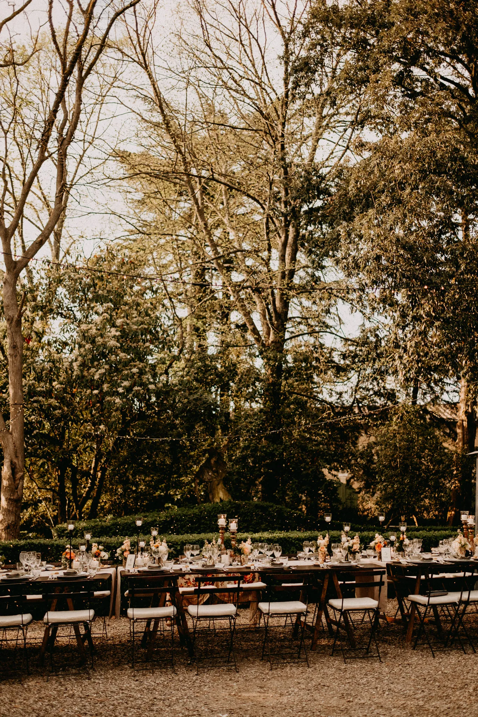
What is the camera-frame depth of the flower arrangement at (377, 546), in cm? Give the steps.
Edge pixels: (376, 533), (378, 559)
Physical size across the line of sight ~ 31.5 cm
Size in the image = sqrt((378 - 376)**2 + (559 - 533)**2) = 26 px
Focal length ~ 640 px
Distance = focal length * physical size / size in the image = 640 * 31.5 / 26 = 775.4 cm
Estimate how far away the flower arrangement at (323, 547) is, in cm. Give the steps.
Edge pixels: (320, 535), (320, 564)
Physical size across the line of sight ~ 31.5 cm
Size in the image = 564 - 535 = 29 px
Distance = focal length * physical size / size in the image = 640 * 31.5 / 29 = 695.2 cm
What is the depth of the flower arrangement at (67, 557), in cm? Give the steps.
Edge pixels: (68, 544), (68, 567)
Physical size across the line of sight ~ 23.7 cm
Size in the image = 567 - 544 = 23 px
Distance = focal length * physical size / size in the image = 640 * 23.7 / 23 = 659.5 cm
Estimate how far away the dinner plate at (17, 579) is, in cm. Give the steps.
Edge pixels: (0, 579), (30, 578)
Physical size across the line of sight ~ 28.4 cm
Size in the image = sqrt((30 - 0)**2 + (579 - 578)**2) = 30 px
Distance = focal length * physical size / size in the image = 640 * 28.4 / 30 = 605.9 cm
